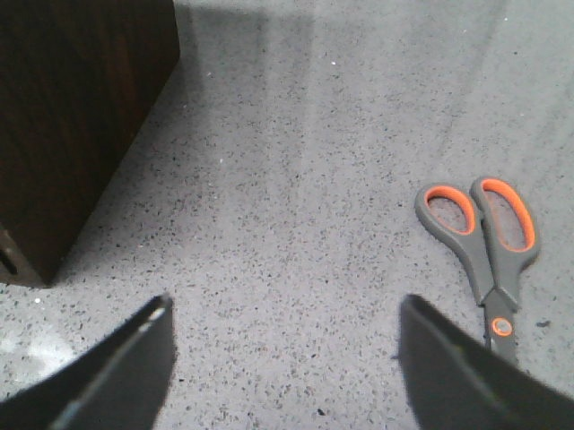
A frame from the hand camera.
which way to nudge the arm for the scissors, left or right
For alignment with the scissors, the direction of travel is right.

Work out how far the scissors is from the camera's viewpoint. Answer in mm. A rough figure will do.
The picture puts the scissors at a depth of 274 millimetres.

